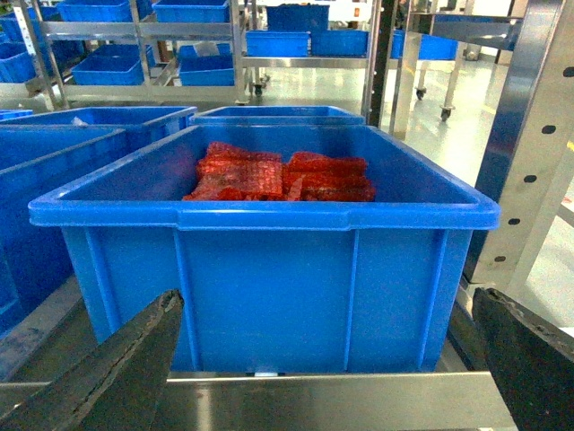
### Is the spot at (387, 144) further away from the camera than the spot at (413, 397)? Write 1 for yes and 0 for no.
1

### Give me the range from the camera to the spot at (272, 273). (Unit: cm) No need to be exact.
28 cm

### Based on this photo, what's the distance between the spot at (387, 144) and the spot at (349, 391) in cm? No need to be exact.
36 cm

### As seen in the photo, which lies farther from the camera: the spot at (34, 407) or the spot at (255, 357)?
the spot at (255, 357)

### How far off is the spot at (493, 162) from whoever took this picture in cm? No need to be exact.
37 cm

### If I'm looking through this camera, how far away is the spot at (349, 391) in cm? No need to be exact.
29 cm

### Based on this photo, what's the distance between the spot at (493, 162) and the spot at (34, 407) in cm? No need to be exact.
41 cm

